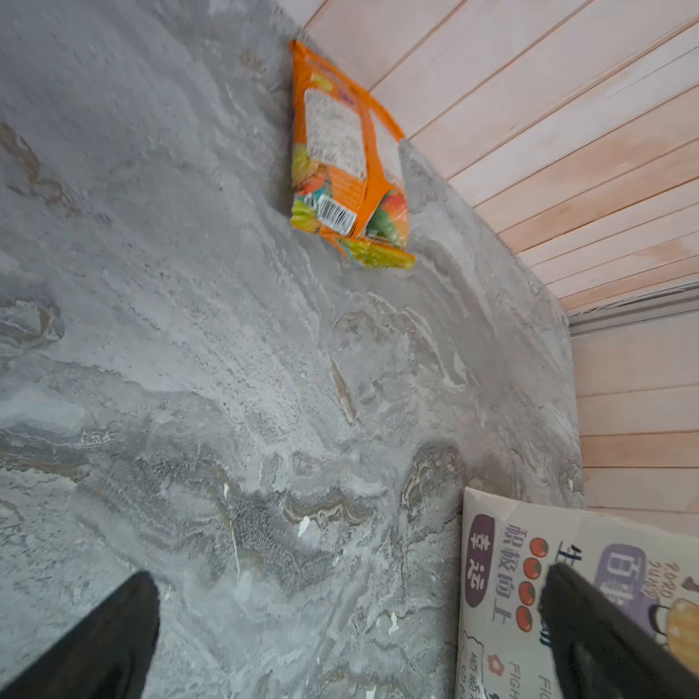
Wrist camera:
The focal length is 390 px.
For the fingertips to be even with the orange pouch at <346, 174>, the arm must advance 250mm.
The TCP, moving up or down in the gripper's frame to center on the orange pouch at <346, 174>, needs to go 72mm up.
